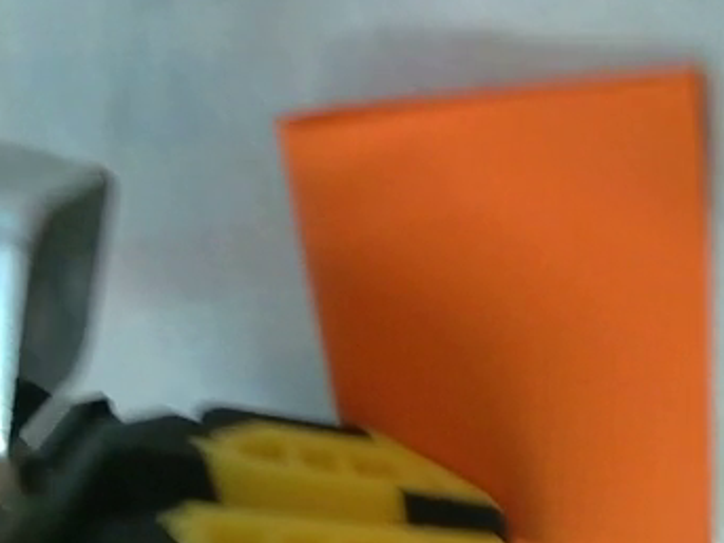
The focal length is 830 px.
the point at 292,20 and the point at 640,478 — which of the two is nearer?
the point at 640,478

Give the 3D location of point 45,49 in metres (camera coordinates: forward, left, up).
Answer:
(0.307, 0.114, 0.080)

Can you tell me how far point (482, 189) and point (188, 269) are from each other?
12.8cm

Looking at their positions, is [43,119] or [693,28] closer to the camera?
[693,28]

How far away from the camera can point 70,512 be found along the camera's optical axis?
0.495ft

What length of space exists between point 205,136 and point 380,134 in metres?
0.083

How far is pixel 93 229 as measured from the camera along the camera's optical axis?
0.158m

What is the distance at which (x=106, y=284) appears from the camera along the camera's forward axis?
11.96 inches

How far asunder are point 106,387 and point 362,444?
17.2 centimetres

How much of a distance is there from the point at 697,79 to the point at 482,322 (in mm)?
61

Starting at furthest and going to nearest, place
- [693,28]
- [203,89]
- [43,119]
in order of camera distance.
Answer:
[43,119] > [203,89] > [693,28]

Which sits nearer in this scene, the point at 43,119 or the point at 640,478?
the point at 640,478

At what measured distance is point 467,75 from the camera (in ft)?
0.512

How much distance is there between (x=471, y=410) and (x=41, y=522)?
8.2cm

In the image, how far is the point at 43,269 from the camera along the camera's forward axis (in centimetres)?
13.5

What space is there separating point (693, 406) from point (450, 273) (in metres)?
0.052

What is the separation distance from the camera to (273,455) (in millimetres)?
177

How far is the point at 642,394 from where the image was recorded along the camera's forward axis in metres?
0.138

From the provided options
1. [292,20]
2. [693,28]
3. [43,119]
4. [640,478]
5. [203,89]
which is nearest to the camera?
[693,28]

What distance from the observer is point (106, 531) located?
0.146 meters

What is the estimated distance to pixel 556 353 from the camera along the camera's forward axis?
0.491 feet

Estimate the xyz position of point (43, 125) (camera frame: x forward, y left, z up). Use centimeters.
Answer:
(32.3, 12.0, 5.5)

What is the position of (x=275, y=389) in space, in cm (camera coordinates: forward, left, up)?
(23.0, 2.3, -3.3)
